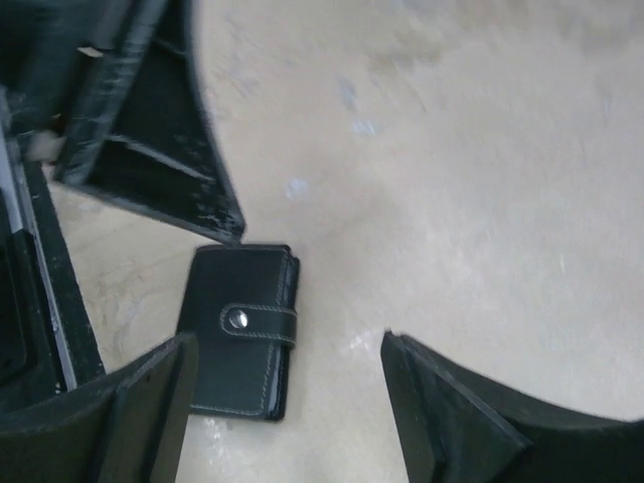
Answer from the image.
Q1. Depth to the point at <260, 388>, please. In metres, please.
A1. around 0.234 metres

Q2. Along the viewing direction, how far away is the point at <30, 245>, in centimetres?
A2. around 35.9 centimetres

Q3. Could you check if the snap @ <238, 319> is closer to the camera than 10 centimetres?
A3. no

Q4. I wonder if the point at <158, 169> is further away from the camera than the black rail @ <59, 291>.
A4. no

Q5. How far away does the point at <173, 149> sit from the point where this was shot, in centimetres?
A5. around 17.8 centimetres

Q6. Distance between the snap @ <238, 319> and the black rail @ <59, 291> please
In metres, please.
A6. around 0.178 metres

